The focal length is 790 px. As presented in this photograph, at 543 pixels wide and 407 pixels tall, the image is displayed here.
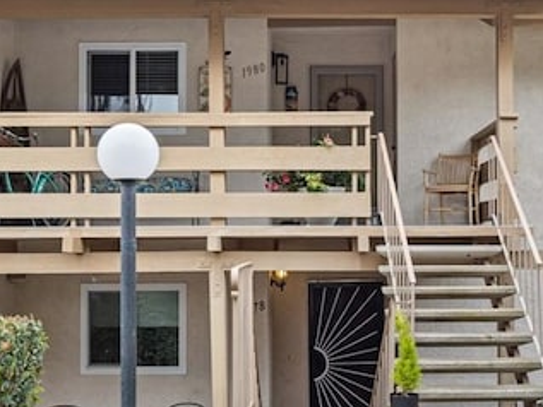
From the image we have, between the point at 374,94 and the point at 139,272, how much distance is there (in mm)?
4357

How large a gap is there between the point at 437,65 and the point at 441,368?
14.8 feet

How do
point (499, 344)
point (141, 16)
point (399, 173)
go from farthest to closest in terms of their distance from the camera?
point (399, 173) > point (141, 16) > point (499, 344)

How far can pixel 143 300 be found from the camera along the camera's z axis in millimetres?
9963

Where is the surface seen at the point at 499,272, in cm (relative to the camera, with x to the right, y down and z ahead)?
(224, 68, 759)

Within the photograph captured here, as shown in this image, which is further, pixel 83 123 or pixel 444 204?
pixel 444 204

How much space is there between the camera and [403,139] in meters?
9.72

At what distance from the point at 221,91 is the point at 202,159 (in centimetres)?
71

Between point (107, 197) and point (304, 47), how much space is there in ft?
14.0

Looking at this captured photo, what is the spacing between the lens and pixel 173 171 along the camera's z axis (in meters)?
8.82

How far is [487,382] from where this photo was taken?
881 cm

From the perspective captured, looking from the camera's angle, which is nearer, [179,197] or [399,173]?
[179,197]

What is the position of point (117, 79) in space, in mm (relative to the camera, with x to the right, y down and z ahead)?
(-1930, -1565, 10226)

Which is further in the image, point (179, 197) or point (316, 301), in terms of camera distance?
point (316, 301)

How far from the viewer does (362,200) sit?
7.84 m

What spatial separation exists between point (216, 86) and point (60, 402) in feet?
14.6

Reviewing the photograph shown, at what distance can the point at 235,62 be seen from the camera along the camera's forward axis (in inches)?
397

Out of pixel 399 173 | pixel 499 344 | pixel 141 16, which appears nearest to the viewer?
pixel 499 344

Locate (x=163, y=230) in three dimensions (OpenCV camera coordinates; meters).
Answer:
(-1.06, 0.27, 7.94)

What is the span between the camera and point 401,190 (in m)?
9.75

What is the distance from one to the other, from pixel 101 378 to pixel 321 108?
4.66m

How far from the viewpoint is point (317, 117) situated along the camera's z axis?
7.84 m

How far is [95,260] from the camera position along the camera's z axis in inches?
320
